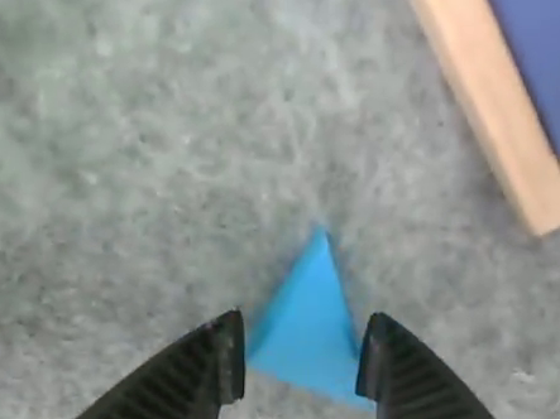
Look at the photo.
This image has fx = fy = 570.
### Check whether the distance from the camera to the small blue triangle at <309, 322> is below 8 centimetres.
nope

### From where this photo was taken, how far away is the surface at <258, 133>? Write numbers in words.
eleven centimetres

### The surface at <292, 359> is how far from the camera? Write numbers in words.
thirteen centimetres

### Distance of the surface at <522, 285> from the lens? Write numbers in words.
fourteen centimetres

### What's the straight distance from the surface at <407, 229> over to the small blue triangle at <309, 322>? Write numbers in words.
three centimetres

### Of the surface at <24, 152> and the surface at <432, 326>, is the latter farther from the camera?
yep

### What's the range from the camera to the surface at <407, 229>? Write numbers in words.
thirteen centimetres

